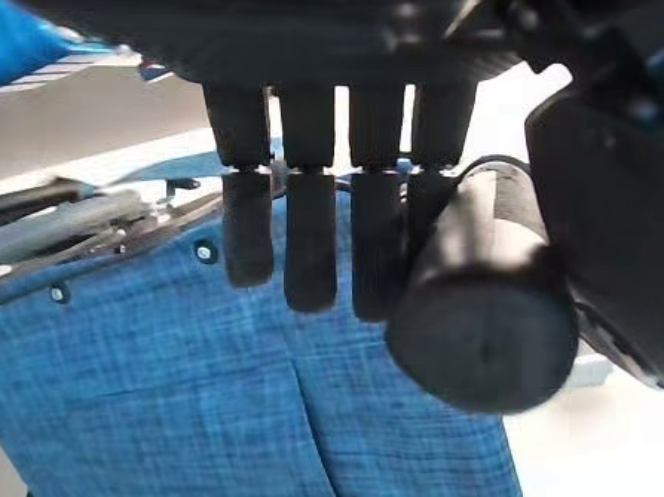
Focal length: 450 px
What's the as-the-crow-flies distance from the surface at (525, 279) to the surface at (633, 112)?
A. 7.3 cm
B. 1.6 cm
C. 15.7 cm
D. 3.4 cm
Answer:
D
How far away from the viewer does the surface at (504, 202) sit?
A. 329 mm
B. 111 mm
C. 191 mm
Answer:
B
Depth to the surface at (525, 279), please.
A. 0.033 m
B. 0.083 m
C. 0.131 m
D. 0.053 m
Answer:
B
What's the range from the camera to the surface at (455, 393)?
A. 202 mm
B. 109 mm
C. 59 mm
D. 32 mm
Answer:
B
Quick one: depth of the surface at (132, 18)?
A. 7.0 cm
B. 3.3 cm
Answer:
A
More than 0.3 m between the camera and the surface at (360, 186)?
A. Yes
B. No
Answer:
B
